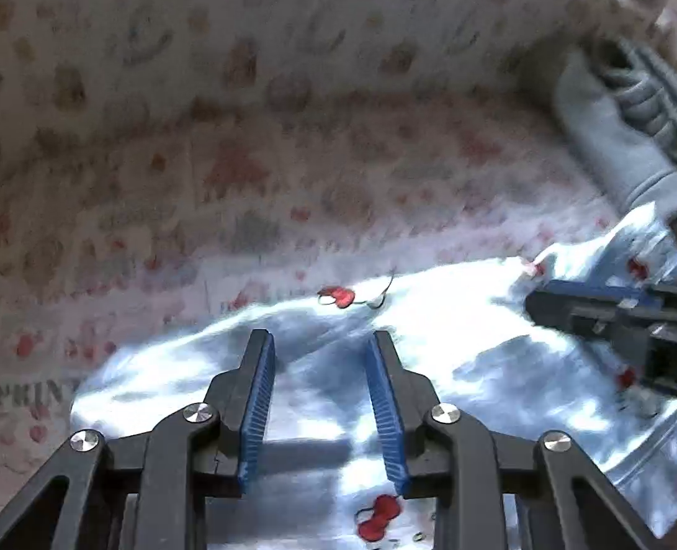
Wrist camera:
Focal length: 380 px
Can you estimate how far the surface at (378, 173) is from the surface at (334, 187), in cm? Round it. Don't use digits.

three centimetres

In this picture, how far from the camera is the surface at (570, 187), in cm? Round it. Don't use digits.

twenty-five centimetres

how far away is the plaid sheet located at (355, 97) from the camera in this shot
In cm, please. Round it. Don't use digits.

can't see any plaid sheet

